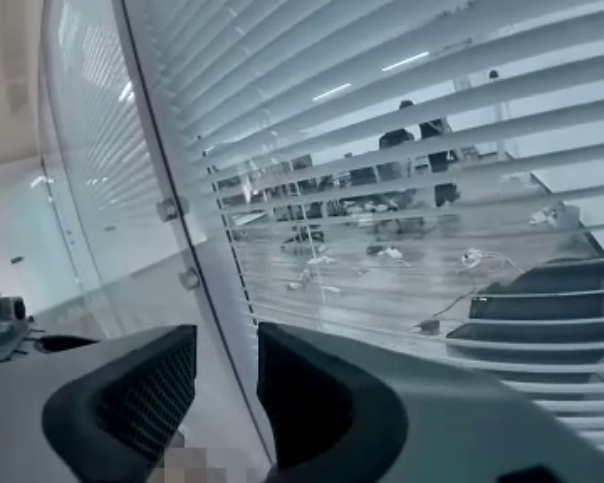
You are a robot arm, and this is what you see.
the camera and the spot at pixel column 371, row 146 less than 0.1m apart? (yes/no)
No
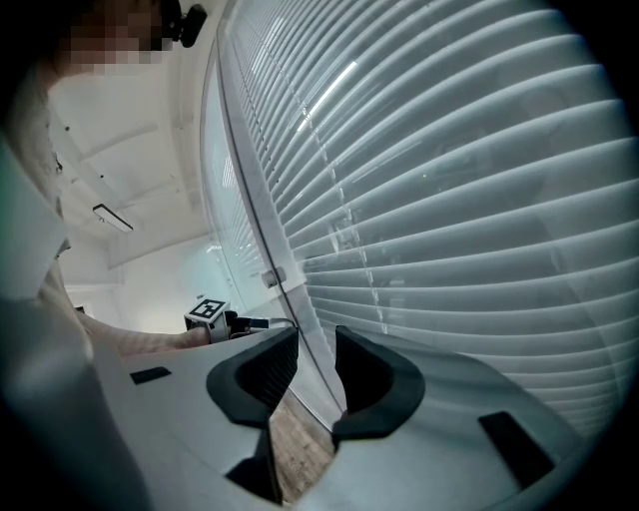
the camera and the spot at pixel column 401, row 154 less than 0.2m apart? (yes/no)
Yes
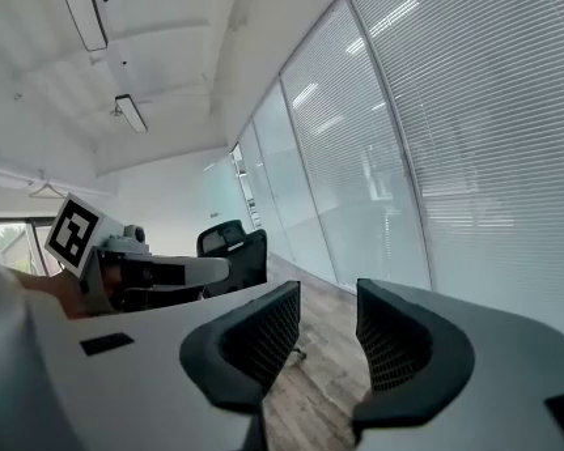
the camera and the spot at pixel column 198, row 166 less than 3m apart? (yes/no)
No
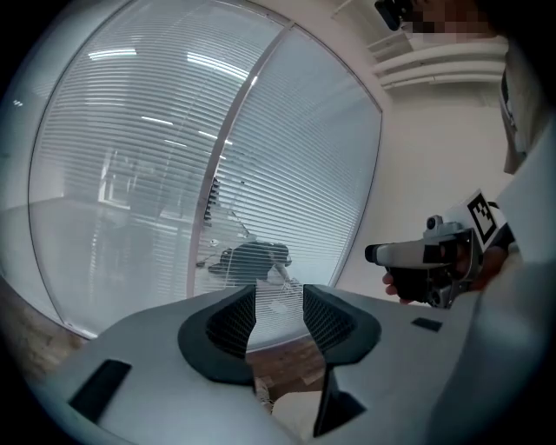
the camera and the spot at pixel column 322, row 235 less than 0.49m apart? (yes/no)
No
